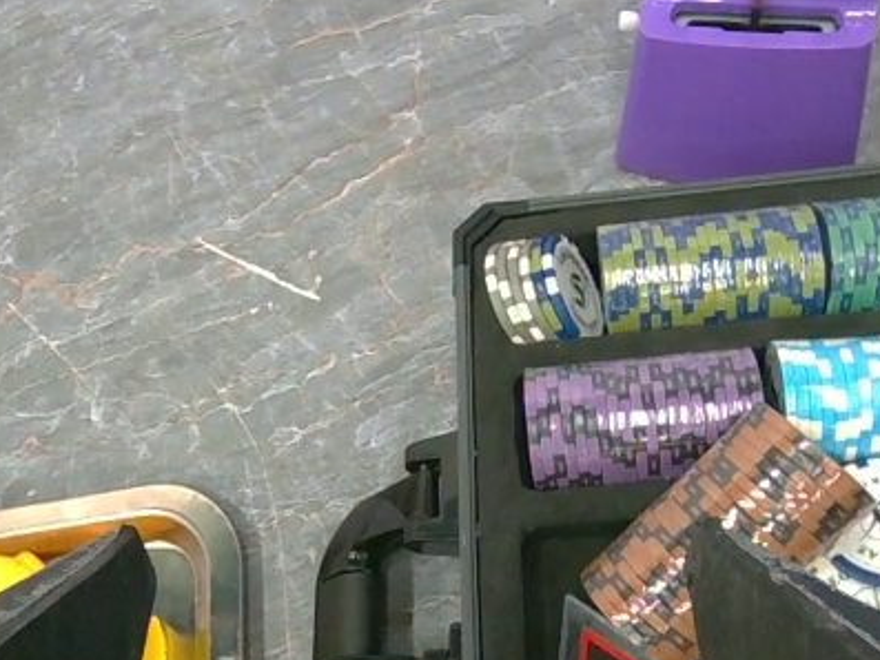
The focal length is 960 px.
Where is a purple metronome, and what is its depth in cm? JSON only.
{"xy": [754, 18], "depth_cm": 33.4}
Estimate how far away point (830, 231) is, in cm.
29.0
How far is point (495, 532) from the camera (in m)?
0.283
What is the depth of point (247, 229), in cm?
41.7
